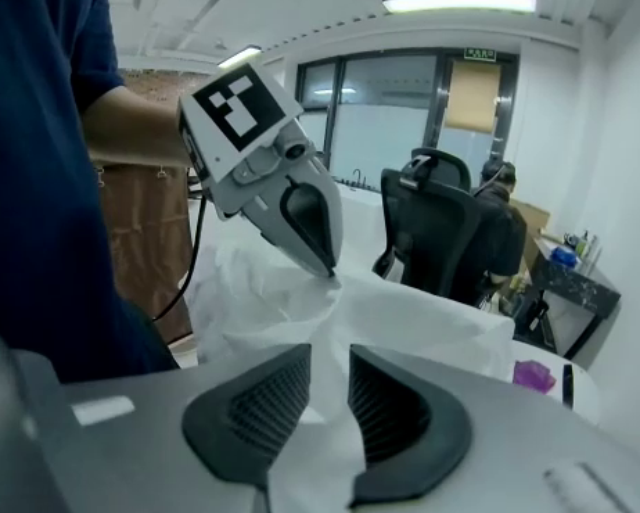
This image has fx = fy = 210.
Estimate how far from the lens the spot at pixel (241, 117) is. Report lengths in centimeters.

12.1 cm

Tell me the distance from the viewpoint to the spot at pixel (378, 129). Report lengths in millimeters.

2596 mm

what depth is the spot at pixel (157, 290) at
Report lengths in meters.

0.788 m

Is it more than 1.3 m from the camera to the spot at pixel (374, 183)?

yes

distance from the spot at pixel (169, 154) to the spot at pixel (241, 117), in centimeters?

12.3 cm

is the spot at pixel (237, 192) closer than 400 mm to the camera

yes

